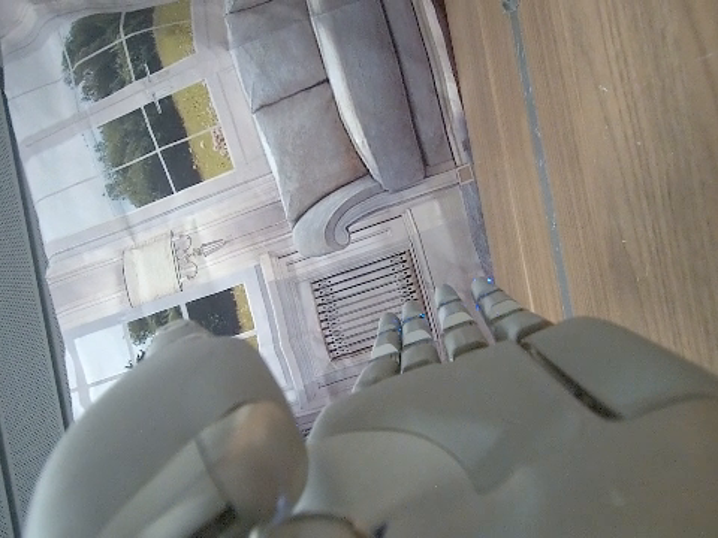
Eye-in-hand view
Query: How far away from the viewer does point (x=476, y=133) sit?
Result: ~0.500 m
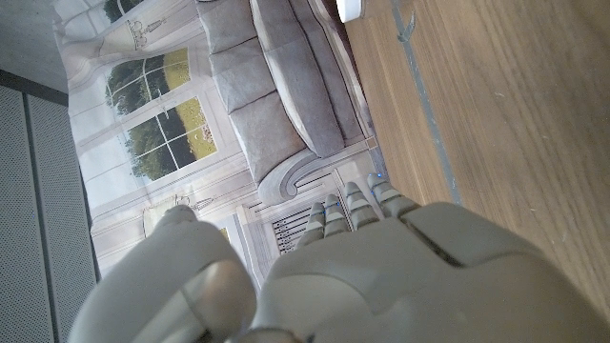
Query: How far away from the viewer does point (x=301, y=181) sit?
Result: ~0.541 m
